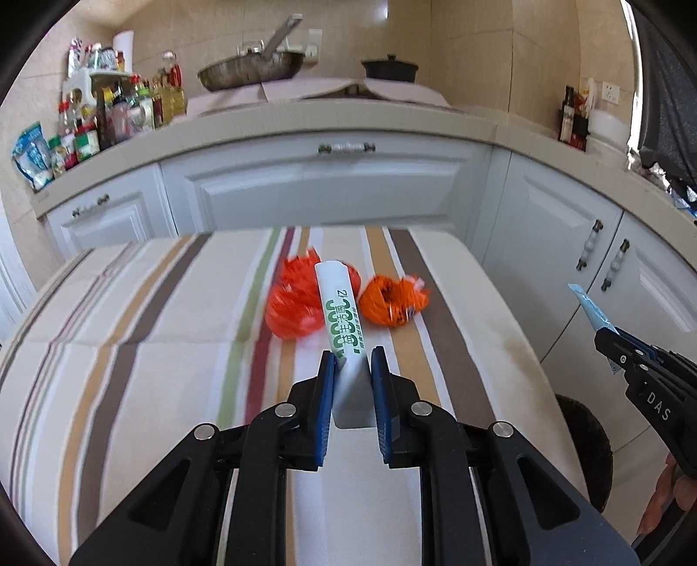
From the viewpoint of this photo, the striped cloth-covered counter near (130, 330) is 200 millimeters away.
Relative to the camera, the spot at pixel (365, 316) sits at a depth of 212 millimeters.
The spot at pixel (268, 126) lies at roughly 410 millimeters from the camera.
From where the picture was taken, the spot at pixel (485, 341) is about 207 millimeters away.
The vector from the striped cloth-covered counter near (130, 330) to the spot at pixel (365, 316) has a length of 237 millimeters.
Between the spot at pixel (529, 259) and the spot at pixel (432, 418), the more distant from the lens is the spot at pixel (529, 259).
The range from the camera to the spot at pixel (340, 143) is 484 millimeters.
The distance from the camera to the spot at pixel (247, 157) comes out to 448 millimeters.
